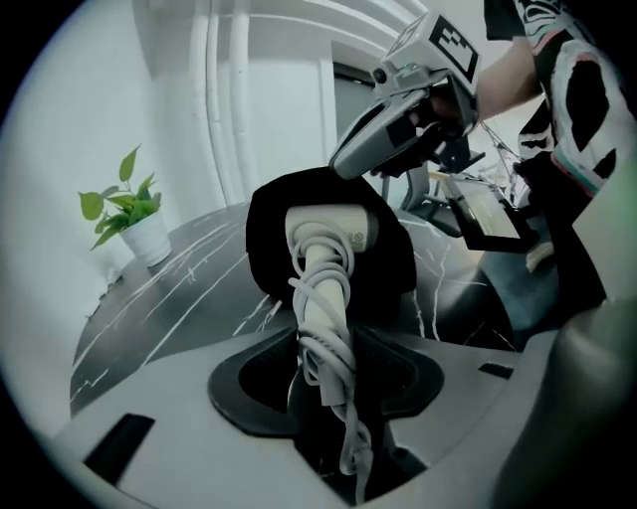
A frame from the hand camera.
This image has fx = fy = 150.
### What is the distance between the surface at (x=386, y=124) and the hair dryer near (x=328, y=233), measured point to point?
That's roughly 0.098m.

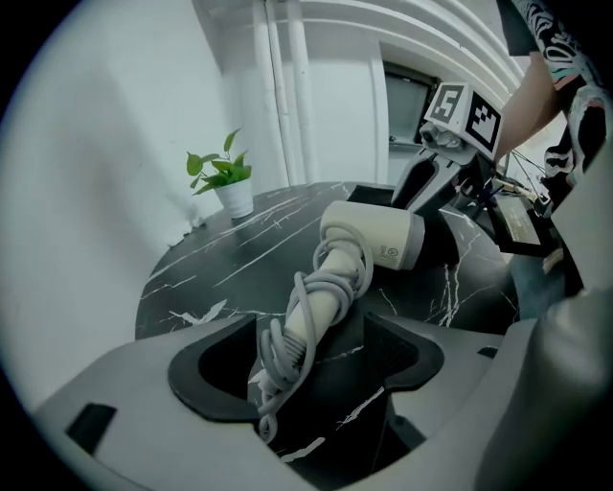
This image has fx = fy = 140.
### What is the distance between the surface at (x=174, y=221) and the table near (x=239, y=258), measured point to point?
That's roughly 0.307m.

